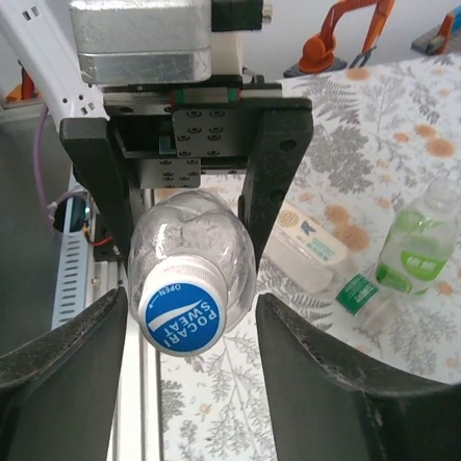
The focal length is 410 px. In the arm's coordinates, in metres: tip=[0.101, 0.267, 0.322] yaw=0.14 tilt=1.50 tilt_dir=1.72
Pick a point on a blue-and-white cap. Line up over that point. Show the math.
Blue-and-white cap: at (181, 305)
Going straight down, the gripper lands at: (190, 300)
Offset right in the image ≈ -0.001 m
Offset up in the image ≈ -0.011 m
Image right, in the arm's axes = (cos(yaw), sin(yaw)) = (cos(0.14), sin(0.14)) = (0.990, 0.140)
Image up, in the arm's axes = (-sin(yaw), cos(yaw)) = (-0.140, 0.990)
Move = offset right × image right + offset up × image up = -0.001 × (0.990, 0.140) + (-0.011) × (-0.140, 0.990) = (0.001, -0.011) m
New position = tip + move = (0.101, 0.267) + (0.001, -0.011) = (0.102, 0.256) m
Length of the move = √(0.001² + (-0.011)²) = 0.011 m
Lined up to begin with (within 0.02 m)? 0.011 < 0.02, so yes
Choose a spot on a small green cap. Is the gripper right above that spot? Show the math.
Small green cap: at (358, 293)
Going straight down, the gripper lands at: (190, 300)
Offset right in the image ≈ 0.147 m
Offset up in the image ≈ 0.147 m
Image right, in the arm's axes = (cos(yaw), sin(yaw)) = (cos(0.14), sin(0.14)) = (0.990, 0.140)
Image up, in the arm's axes = (-sin(yaw), cos(yaw)) = (-0.140, 0.990)
Move = offset right × image right + offset up × image up = 0.147 × (0.990, 0.140) + 0.147 × (-0.140, 0.990) = (0.125, 0.166) m
New position = tip + move = (0.101, 0.267) + (0.125, 0.166) = (0.226, 0.433) m
Length of the move = √(0.125² + 0.166²) = 0.208 m
Lined up (within 0.02 m)? 0.208 ≥ 0.02, so no
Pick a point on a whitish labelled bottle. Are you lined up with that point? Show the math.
Whitish labelled bottle: at (309, 245)
Going straight down, the gripper lands at: (190, 300)
Offset right in the image ≈ 0.101 m
Offset up in the image ≈ 0.201 m
Image right, in the arm's axes = (cos(yaw), sin(yaw)) = (cos(0.14), sin(0.14)) = (0.990, 0.140)
Image up, in the arm's axes = (-sin(yaw), cos(yaw)) = (-0.140, 0.990)
Move = offset right × image right + offset up × image up = 0.101 × (0.990, 0.140) + 0.201 × (-0.140, 0.990) = (0.072, 0.213) m
New position = tip + move = (0.101, 0.267) + (0.072, 0.213) = (0.173, 0.480) m
Length of the move = √(0.072² + 0.213²) = 0.225 m
Lined up (within 0.02 m)? 0.225 ≥ 0.02, so no
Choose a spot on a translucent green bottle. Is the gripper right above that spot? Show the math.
Translucent green bottle: at (417, 245)
Going straight down, the gripper lands at: (190, 300)
Offset right in the image ≈ 0.192 m
Offset up in the image ≈ 0.162 m
Image right, in the arm's axes = (cos(yaw), sin(yaw)) = (cos(0.14), sin(0.14)) = (0.990, 0.140)
Image up, in the arm's axes = (-sin(yaw), cos(yaw)) = (-0.140, 0.990)
Move = offset right × image right + offset up × image up = 0.192 × (0.990, 0.140) + 0.162 × (-0.140, 0.990) = (0.167, 0.187) m
New position = tip + move = (0.101, 0.267) + (0.167, 0.187) = (0.268, 0.454) m
Length of the move = √(0.167² + 0.187²) = 0.251 m
Lined up (within 0.02 m)? 0.251 ≥ 0.02, so no
